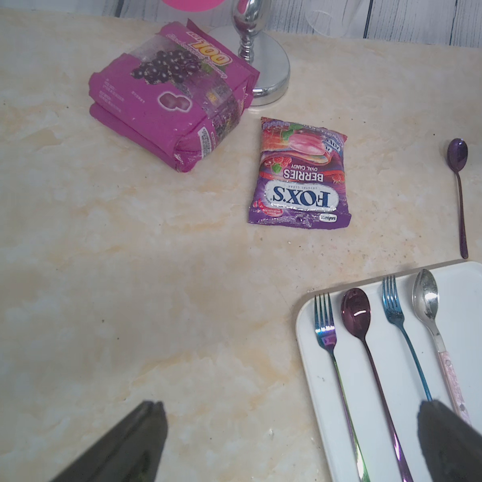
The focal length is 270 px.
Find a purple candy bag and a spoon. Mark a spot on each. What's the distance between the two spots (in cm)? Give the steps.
Purple candy bag: pixel (170, 94), depth: about 30.0 cm
Spoon: pixel (355, 305), depth: about 30.3 cm
Offset across the image: about 30.2 cm
Depth offset = 30.3 - 30.0 = 0.3 cm
Straight-line distance = sqrt(offset across the image^2 + depth offset^2) = sqrt(30.2^2 + 0.3^2) = 30.2 cm
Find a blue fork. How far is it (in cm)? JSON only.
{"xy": [392, 310], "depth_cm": 33.0}
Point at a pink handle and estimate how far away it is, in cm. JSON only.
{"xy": [454, 389], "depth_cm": 31.0}
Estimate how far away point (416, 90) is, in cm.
51.2
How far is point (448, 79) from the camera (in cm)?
55.0
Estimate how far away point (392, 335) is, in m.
0.324
